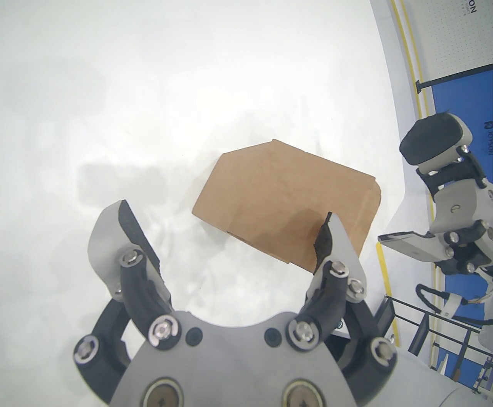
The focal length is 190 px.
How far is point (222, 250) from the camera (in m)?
0.22
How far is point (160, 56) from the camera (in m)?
0.17
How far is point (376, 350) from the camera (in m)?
0.06
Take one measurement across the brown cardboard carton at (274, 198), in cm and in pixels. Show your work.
True size ≈ 15.0 cm
Endpoints: (210, 174), (367, 234)
Apparent size = √((367 - 210)² + (234 - 174)²) = 168 px
